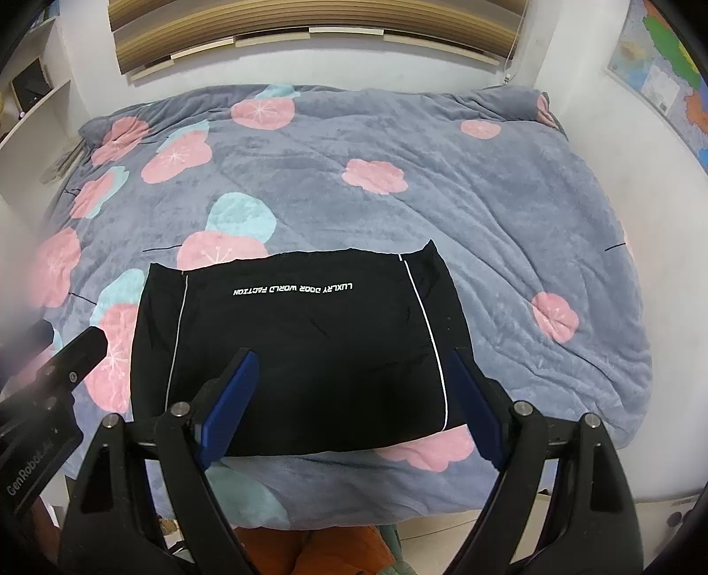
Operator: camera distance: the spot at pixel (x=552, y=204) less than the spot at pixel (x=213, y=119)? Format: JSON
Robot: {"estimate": true}
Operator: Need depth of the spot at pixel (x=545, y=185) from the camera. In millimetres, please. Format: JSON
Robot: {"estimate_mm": 509}
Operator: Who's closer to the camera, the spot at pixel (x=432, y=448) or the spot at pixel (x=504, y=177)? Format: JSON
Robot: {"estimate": "spot at pixel (x=432, y=448)"}
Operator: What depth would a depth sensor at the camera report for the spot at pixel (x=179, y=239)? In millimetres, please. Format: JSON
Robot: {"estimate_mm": 470}
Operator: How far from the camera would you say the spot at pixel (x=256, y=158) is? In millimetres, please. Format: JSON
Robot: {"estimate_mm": 596}
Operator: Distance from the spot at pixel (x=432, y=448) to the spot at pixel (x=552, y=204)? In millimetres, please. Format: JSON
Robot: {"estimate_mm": 585}
